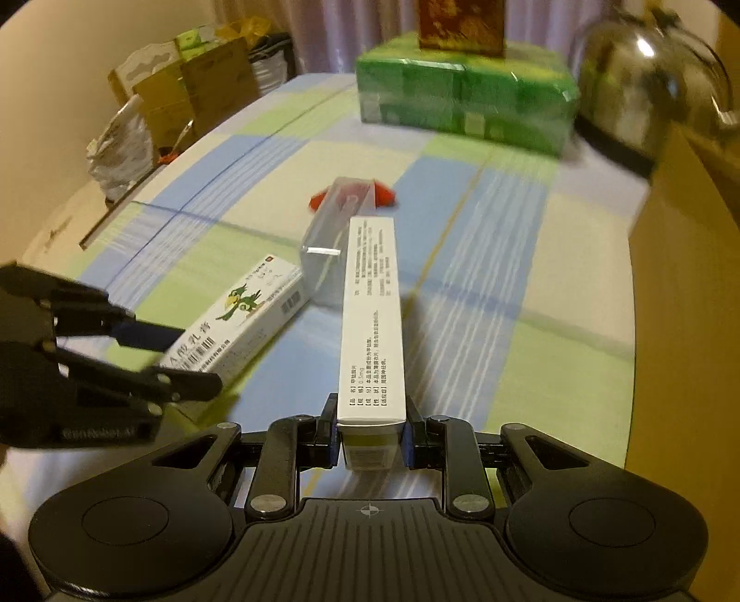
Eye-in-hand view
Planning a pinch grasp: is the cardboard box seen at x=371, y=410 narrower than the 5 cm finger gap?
yep
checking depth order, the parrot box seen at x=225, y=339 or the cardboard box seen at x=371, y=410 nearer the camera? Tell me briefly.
Should be the cardboard box.
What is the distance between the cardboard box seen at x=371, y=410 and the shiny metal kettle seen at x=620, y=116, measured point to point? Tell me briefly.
Looks like 46.5 cm.
